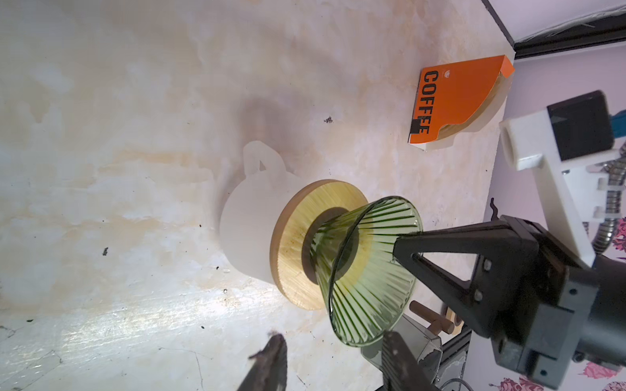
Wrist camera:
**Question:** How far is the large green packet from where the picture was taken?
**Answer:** not found

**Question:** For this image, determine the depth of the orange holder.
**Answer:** 0.366m

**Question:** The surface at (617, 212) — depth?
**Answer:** 0.143m

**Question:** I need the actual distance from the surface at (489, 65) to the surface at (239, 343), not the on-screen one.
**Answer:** 0.436m

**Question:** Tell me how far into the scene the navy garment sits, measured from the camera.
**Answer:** no navy garment in this image

